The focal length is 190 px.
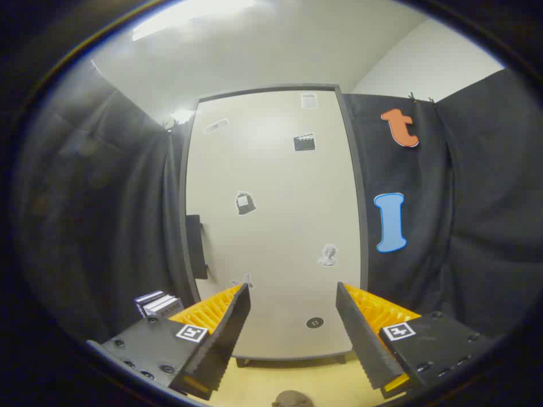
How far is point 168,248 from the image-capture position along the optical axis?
917 millimetres

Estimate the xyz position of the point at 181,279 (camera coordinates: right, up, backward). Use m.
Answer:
(-0.520, -0.472, -0.876)

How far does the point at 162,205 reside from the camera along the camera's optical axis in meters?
0.96

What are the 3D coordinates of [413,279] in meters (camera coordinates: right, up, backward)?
(0.614, -0.390, -0.585)

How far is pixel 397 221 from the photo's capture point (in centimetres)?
64.0

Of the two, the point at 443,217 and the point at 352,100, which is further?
the point at 352,100

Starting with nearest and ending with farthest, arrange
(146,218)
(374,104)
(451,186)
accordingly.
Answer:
1. (451,186)
2. (374,104)
3. (146,218)

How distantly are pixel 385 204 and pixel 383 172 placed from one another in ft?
0.51

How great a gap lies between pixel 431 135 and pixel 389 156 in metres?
0.30

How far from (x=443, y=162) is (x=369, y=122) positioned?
1.349 ft

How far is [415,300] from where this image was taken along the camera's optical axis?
56.7 cm

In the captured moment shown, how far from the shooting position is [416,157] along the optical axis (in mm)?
636

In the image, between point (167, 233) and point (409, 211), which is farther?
point (167, 233)

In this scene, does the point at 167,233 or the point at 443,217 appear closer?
the point at 443,217

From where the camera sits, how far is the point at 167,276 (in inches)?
34.86

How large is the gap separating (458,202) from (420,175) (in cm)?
24.2

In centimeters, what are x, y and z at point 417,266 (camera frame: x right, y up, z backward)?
(61.5, -30.9, -58.0)

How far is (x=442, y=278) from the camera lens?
528mm

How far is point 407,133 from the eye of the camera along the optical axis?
0.63m

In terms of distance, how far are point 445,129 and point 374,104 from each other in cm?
40.1

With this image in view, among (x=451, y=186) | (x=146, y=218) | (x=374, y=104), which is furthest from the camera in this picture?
(x=146, y=218)

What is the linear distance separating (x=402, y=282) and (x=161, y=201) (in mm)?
1333

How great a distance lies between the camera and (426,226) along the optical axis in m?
0.58
